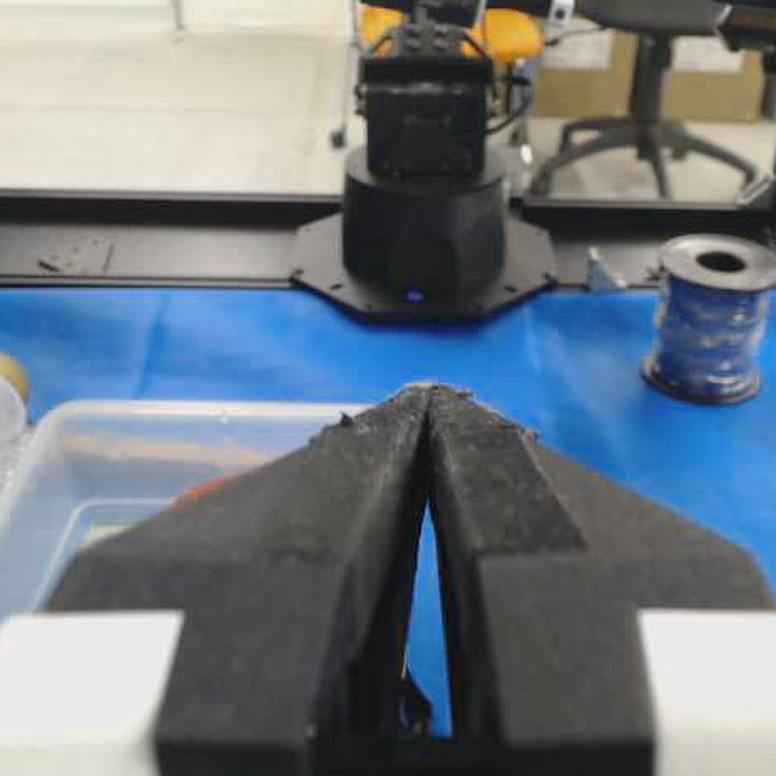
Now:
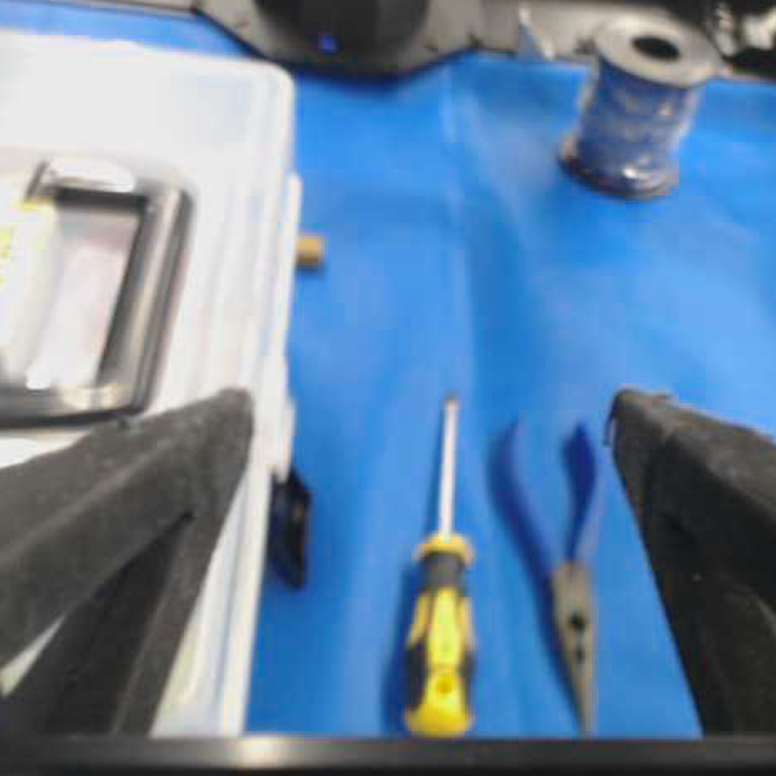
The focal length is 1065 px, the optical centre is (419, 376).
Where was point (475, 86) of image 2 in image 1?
[555, 318]
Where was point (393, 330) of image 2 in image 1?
hidden
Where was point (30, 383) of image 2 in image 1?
hidden
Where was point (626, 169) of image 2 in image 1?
[709, 376]
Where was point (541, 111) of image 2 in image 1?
[620, 335]
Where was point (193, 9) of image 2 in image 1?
[292, 279]
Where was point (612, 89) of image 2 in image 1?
[684, 301]
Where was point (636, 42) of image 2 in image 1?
[702, 258]
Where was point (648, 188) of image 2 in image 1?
[734, 392]
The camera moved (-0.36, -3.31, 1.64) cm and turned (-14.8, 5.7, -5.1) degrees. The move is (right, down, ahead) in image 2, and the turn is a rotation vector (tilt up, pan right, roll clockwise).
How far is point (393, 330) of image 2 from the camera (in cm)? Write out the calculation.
Match in image 1: hidden, so can't triangulate
Depth by eye ≈ 53.7 cm
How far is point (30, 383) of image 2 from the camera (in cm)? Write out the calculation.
Match in image 1: hidden, so can't triangulate
Depth by eye ≈ 31.8 cm
